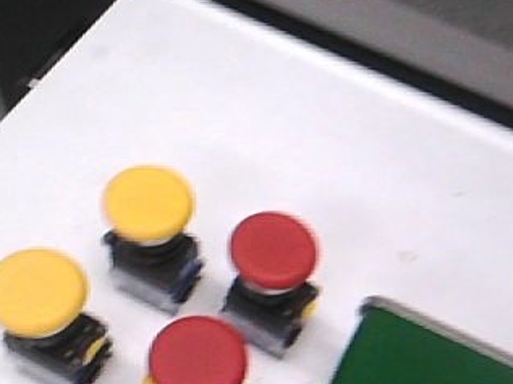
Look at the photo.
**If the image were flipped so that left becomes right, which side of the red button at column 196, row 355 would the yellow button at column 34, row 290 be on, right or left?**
right

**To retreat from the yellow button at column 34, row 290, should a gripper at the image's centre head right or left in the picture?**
right

